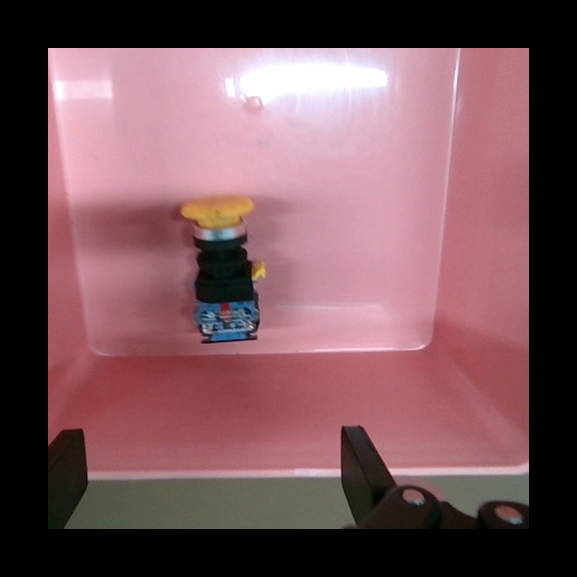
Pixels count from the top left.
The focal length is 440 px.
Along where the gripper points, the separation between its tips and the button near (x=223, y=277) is 0.09 m.
